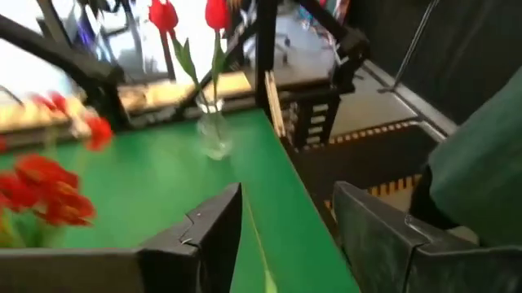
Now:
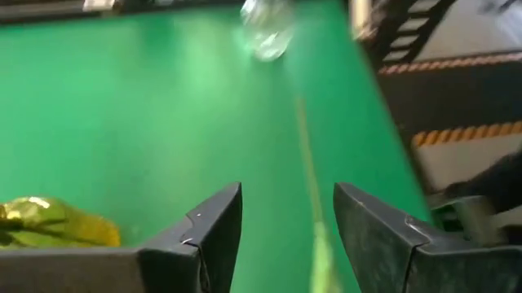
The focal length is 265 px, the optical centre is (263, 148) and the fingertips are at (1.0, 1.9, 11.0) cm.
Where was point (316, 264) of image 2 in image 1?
[267, 291]
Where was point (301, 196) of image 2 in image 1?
[253, 254]
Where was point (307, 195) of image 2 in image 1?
[256, 253]
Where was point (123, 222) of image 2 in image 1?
out of view
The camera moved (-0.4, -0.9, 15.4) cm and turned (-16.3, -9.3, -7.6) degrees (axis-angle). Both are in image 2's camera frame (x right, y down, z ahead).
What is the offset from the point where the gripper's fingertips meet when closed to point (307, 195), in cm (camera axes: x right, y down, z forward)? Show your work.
Match in image 1: (256, 253)
Lens distortion: small, but the shift is too small to rely on once the turn is undone
Estimated depth ~ 31.2 cm
Right of the camera = (x - centre x) * depth / focal length = (307 - 263) * 31.2 / 265 = 5.2 cm
Down from the camera = (y - centre y) * depth / focal length = (195 - 148) * 31.2 / 265 = 5.5 cm
From the fingertips = (right, down, depth) - fingertips = (5.2, 5.5, 31.2) - (1.0, 1.9, 11.0) = (4.2, 3.6, 20.2) cm
Would the fingertips close on that exact spot? no
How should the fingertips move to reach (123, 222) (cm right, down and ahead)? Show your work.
Match in image 1: out of view, so can't triangulate
Estimated depth ~ 30.0 cm
Right of the camera ~ -16.0 cm
Down from the camera ~ 8.5 cm
From the fingertips = (right, down, depth) - fingertips = (-16.0, 8.5, 30.0) - (1.0, 1.9, 11.0) = (-17.0, 6.6, 19.0) cm
Would the fingertips close on that exact spot? no
